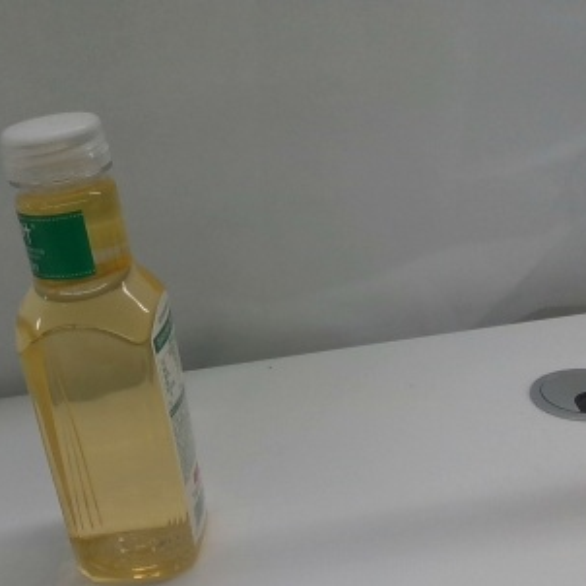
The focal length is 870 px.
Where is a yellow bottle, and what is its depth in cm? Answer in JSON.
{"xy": [105, 437], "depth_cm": 35.6}
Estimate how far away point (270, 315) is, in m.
0.597
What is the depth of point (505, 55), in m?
0.535
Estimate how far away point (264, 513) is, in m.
0.431
